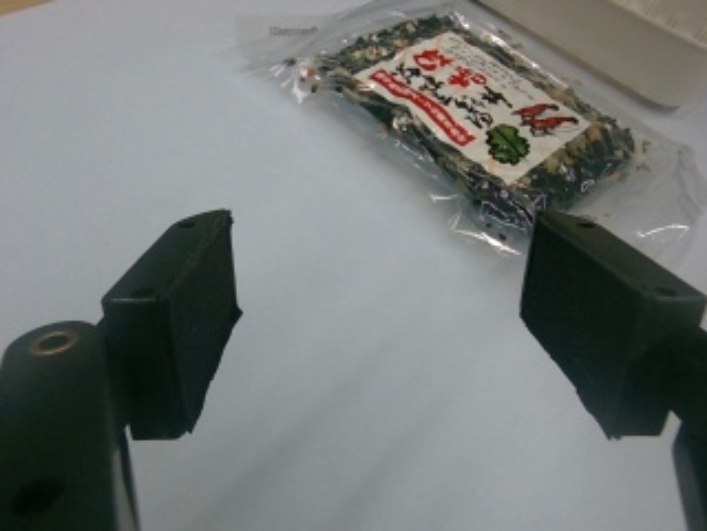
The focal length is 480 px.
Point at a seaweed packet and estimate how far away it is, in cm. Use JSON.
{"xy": [529, 149], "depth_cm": 27.5}
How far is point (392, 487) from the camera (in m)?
0.177
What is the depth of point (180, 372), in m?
0.077
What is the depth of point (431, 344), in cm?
21.4
